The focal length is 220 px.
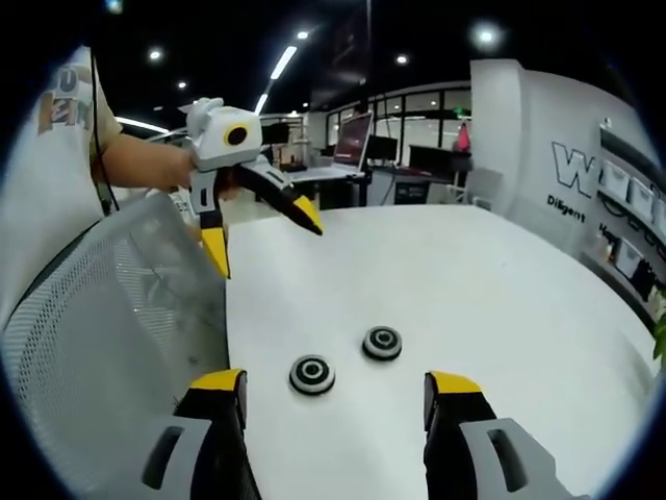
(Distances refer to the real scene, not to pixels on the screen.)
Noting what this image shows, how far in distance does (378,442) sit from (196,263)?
0.362 meters

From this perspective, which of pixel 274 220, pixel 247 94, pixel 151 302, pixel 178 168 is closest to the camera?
pixel 178 168

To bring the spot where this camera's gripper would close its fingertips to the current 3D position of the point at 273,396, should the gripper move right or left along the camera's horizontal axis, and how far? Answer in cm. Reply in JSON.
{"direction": "left", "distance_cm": 6.5}

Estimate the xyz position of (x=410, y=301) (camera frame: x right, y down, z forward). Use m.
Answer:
(0.111, 0.057, 0.312)

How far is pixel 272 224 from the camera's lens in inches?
22.39

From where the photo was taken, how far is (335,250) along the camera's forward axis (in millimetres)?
443

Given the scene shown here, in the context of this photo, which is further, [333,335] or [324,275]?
[324,275]

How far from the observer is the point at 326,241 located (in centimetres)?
47.9

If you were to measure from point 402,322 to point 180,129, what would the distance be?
5203mm

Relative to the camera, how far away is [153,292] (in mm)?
243

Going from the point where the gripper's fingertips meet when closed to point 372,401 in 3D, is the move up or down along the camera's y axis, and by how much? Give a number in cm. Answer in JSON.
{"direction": "down", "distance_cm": 7.0}

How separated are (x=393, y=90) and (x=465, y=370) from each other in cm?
398.3

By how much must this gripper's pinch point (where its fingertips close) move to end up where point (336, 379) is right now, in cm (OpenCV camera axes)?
(-0.3, 5.6, 7.6)

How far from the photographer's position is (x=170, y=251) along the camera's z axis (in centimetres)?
27.6

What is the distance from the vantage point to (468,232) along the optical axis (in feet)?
1.941

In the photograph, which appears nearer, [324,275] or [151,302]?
[151,302]

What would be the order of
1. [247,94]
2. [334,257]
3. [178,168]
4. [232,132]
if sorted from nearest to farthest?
[232,132], [178,168], [334,257], [247,94]

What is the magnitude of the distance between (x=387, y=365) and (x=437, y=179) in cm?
216.8

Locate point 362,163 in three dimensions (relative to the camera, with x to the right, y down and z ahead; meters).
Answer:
(0.090, -0.340, 0.686)

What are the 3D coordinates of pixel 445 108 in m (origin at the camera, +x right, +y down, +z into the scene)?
(1.577, -2.217, 2.281)

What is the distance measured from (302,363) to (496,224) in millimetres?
919

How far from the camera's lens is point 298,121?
12.465ft

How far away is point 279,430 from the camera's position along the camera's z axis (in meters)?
0.148

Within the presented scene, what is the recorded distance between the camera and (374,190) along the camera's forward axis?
191.0cm

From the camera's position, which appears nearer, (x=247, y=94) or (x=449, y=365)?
(x=449, y=365)

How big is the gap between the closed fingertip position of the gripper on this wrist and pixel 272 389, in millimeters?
110

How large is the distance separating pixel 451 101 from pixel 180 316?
3.541 metres
